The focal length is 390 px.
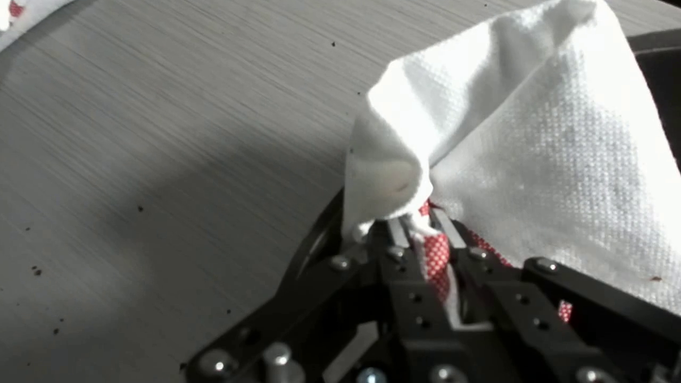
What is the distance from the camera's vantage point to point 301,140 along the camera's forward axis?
8.71 inches

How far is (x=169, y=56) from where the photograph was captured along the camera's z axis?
9.66 inches

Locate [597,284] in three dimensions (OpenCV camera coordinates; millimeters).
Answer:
(73, 26, 111)

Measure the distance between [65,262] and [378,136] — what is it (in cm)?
24.5

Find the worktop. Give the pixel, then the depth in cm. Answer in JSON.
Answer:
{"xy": [160, 107], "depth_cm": 24.6}

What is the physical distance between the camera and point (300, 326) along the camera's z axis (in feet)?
0.315

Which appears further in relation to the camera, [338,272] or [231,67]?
[231,67]

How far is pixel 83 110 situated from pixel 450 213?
24.9 cm

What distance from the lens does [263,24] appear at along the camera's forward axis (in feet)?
0.751

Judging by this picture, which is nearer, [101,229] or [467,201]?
[467,201]

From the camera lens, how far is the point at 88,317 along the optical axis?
264mm

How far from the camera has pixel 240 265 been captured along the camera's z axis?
0.231 m

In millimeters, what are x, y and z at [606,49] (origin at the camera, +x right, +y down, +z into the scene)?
(91, -49, 133)

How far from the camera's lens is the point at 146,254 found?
0.251 meters

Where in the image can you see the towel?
(558, 139)

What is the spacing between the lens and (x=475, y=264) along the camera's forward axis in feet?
0.400

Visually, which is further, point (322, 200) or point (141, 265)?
point (141, 265)

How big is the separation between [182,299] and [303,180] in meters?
0.109

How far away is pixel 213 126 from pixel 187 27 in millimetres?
65
